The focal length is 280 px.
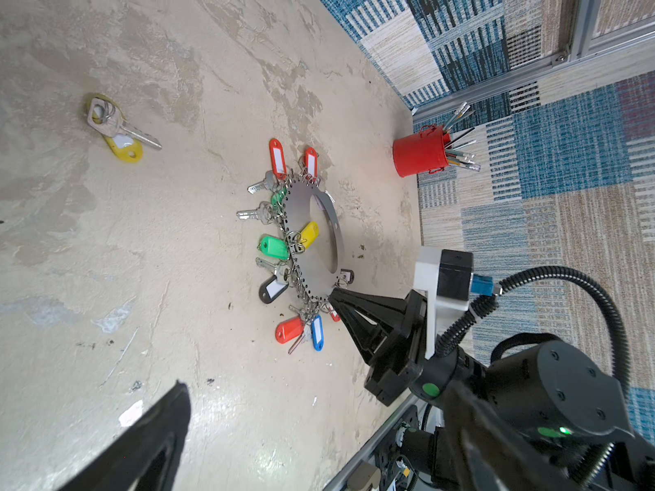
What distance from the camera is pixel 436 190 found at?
33.74 inches

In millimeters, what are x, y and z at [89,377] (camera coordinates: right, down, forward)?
(-164, 85, 185)

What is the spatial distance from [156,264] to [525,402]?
11.91 inches

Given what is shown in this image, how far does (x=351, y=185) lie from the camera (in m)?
0.50

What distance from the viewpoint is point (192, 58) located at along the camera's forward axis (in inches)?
10.32

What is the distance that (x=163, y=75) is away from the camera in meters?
0.24

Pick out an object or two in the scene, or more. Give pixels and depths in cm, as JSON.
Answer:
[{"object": "yellow plastic tag", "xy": [132, 152], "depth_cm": 21.2}]

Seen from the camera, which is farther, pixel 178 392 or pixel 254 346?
pixel 254 346

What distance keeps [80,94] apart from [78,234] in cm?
9.6

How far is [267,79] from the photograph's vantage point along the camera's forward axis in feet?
1.13

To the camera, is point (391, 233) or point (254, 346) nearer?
point (254, 346)

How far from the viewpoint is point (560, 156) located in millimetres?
685

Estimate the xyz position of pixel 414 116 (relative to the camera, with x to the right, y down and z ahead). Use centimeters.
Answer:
(27.1, -38.3, 87.1)

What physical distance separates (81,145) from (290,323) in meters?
0.26

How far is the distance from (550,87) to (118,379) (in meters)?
0.99

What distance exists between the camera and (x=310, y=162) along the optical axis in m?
0.39

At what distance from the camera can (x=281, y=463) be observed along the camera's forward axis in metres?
0.32

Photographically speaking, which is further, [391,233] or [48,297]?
[391,233]
